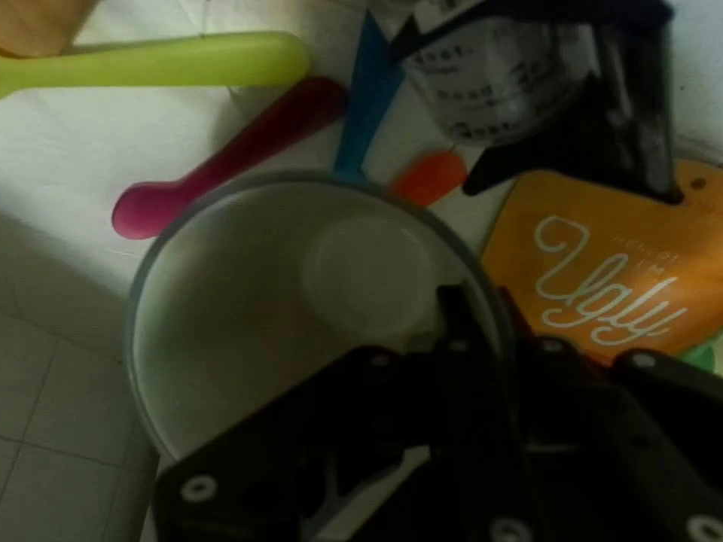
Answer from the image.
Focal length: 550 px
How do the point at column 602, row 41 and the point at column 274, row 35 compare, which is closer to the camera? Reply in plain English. Depth-wise, of the point at column 602, row 41 and the point at column 274, row 35, the nearer is the point at column 602, row 41.
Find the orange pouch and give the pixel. column 596, row 264
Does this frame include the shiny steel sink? No.
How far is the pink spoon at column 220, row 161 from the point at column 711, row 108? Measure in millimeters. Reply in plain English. A straight line from the pink spoon at column 220, row 161 to the point at column 711, row 108 would be 195 millimetres long.
